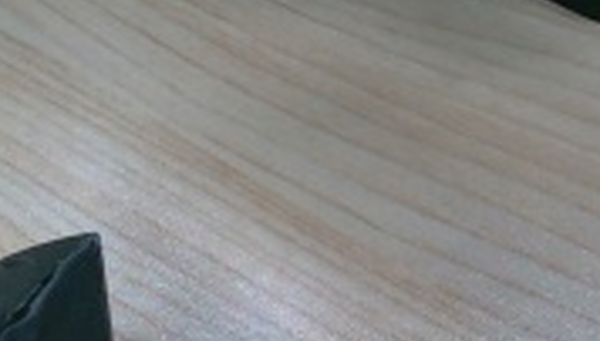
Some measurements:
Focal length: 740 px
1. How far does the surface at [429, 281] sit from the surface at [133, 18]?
7.1 cm
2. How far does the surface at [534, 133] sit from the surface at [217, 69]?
5.3 cm
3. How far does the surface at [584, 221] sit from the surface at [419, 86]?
3.5 cm
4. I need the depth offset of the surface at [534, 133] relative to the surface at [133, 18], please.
-2.0 cm
